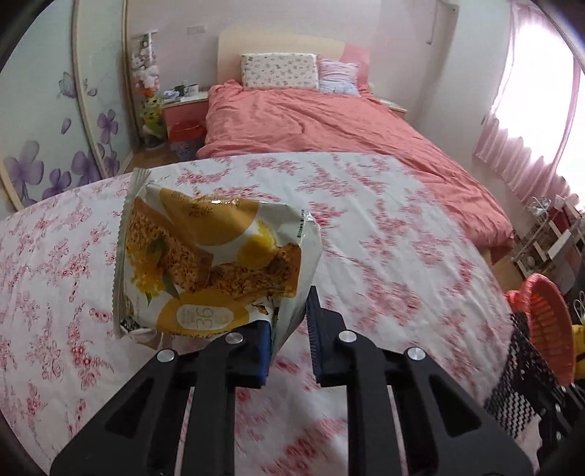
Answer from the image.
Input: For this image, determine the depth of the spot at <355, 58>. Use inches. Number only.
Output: 67.1
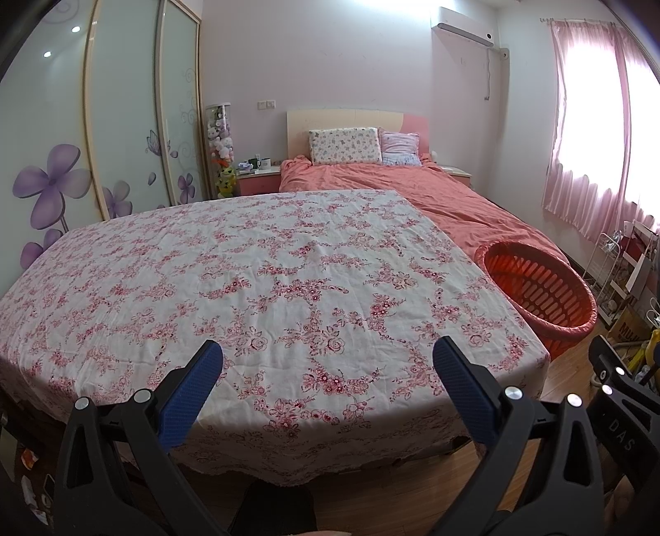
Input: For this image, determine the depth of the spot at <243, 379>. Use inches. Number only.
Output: 8.0
